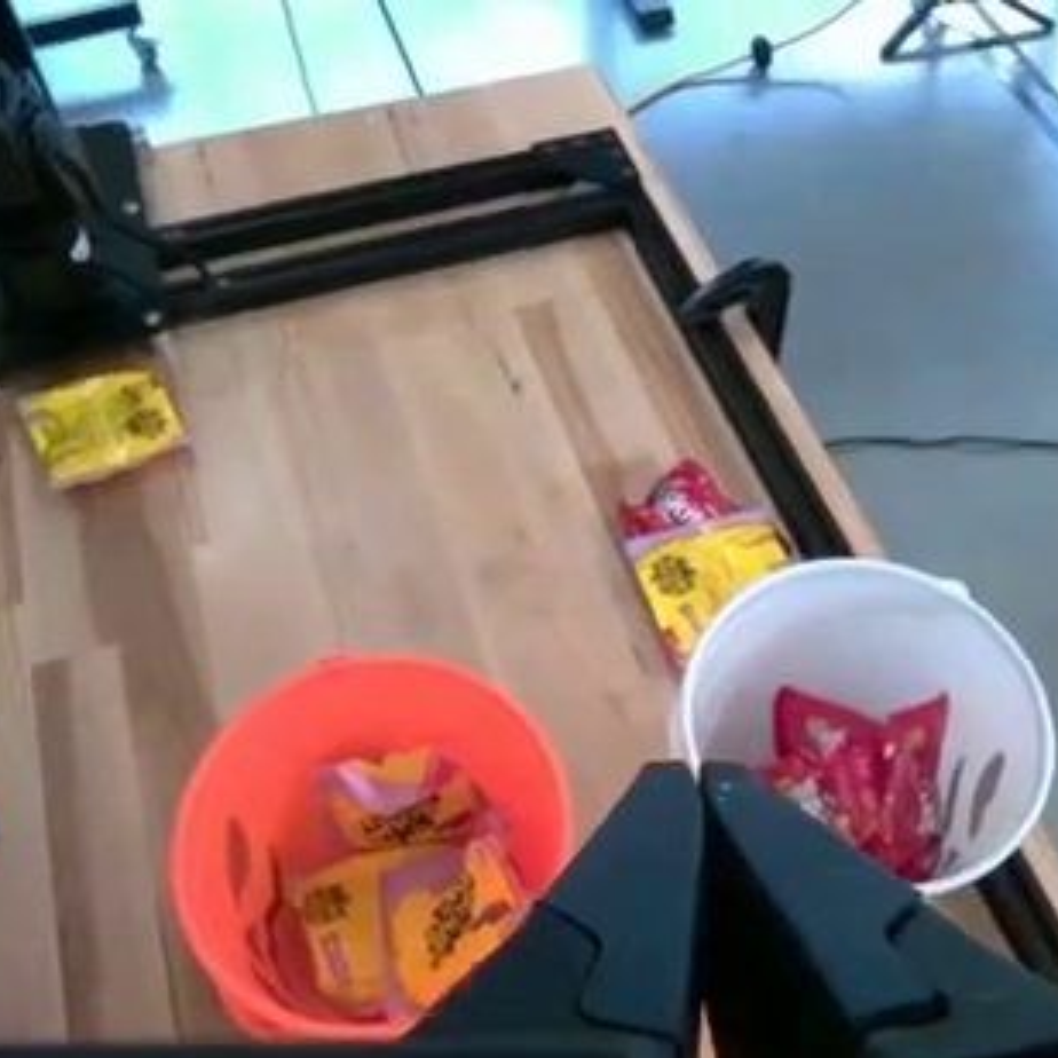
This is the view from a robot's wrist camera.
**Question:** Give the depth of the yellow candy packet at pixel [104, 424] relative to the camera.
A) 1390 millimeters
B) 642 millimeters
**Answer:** B)

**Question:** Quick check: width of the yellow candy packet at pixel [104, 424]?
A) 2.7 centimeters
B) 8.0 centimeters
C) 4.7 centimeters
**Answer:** B)

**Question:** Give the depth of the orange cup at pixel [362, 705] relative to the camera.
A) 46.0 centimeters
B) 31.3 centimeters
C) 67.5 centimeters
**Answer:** A)

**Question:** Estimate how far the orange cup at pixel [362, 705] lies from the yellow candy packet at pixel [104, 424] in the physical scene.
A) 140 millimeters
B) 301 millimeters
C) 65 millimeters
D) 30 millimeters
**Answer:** B)

